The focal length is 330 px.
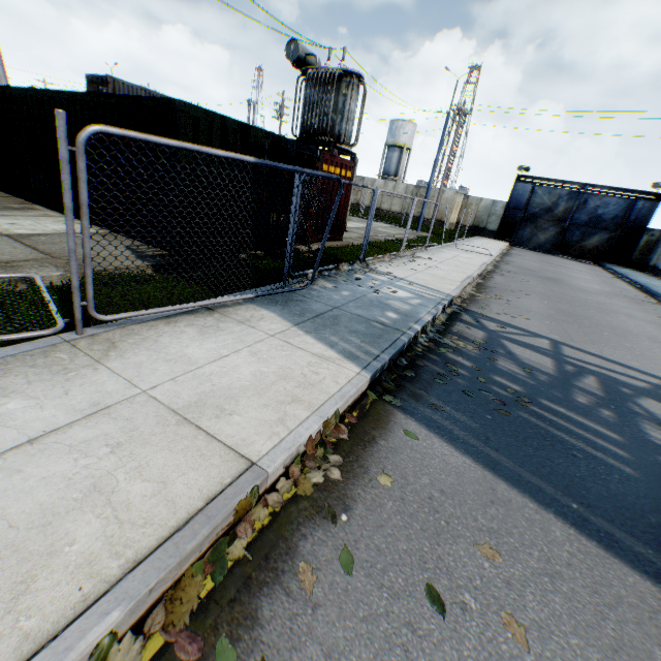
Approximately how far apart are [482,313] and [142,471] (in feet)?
25.9

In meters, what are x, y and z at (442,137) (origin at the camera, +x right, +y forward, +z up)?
(7.68, 22.64, 13.20)

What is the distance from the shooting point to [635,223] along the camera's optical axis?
2825cm

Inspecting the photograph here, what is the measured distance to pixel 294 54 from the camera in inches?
564

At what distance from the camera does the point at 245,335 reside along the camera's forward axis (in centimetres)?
444

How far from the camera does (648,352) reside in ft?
24.7

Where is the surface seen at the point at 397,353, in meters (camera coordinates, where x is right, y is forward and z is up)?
(1.00, 4.94, -0.35)

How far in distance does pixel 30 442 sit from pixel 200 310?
2823mm

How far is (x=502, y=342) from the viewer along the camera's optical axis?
6508 mm

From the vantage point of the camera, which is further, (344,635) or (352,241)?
(352,241)

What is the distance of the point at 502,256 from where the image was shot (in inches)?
841

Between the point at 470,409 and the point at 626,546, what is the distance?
1748 mm

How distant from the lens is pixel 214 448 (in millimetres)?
2570

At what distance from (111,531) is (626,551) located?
3697 millimetres

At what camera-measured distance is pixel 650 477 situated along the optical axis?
137 inches

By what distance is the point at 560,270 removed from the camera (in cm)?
1998

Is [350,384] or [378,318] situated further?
[378,318]

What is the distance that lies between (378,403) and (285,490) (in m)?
1.64

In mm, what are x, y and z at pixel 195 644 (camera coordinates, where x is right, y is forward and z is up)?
(-676, 1658, -1578)

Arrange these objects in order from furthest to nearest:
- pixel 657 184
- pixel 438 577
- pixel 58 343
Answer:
1. pixel 657 184
2. pixel 58 343
3. pixel 438 577

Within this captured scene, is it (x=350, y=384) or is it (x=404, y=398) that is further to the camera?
(x=404, y=398)

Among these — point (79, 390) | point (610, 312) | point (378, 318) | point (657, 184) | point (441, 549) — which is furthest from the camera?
point (657, 184)

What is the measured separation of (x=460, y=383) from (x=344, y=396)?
2.01 metres
